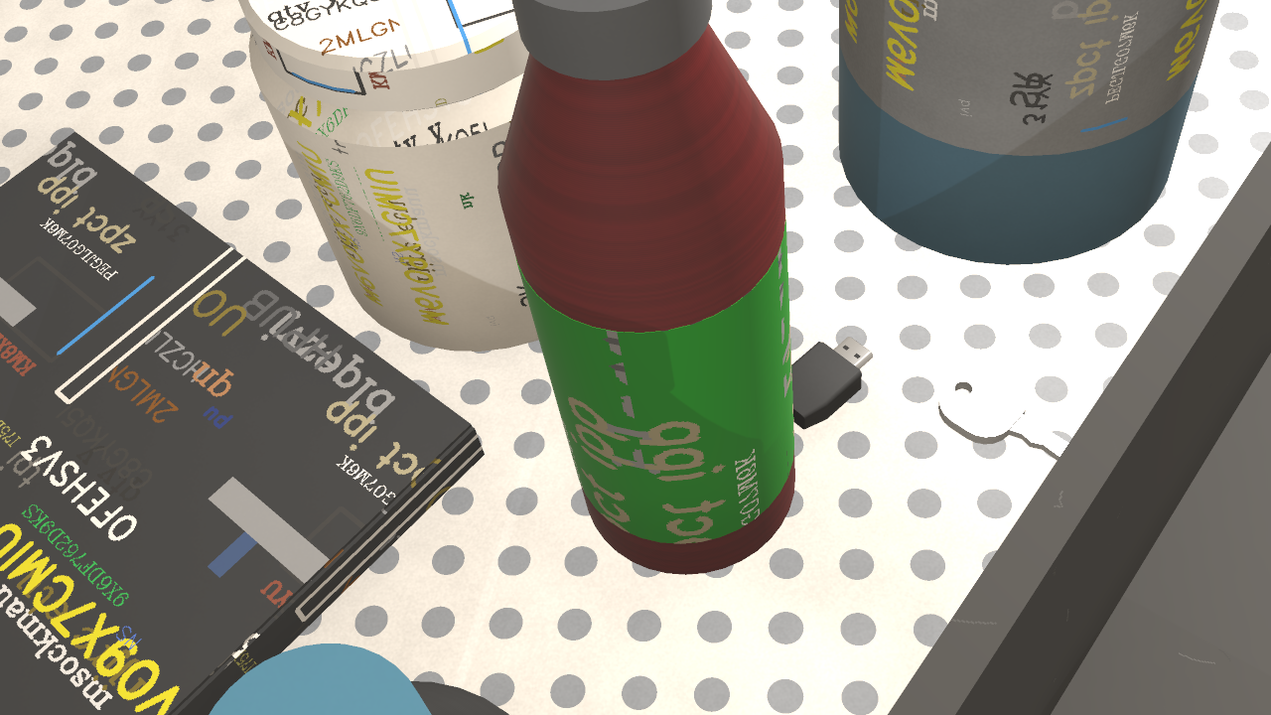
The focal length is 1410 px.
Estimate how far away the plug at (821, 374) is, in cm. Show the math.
Physical span ≈ 1.5 cm
Edges: (804, 355), (845, 402)
Span in the image = √((845 − 804)² + (402 − 355)²) = 62 px
Depth = focal length × physical span ÷ span in the image = 1410 × 1.5 ÷ 62 = 34.1 cm
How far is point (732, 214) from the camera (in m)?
0.228
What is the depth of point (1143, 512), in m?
0.250
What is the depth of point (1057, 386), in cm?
33.4
